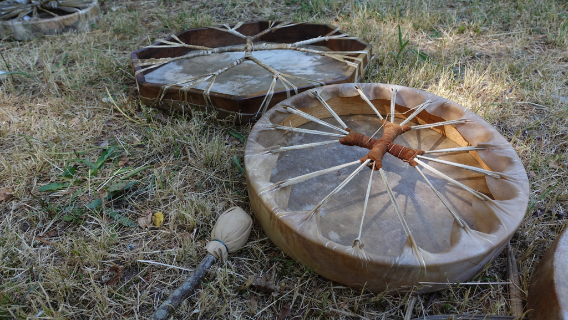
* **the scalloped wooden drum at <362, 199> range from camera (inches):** 25.5
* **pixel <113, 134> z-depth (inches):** 34.4
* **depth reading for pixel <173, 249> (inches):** 25.3
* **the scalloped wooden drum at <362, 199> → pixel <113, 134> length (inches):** 20.0
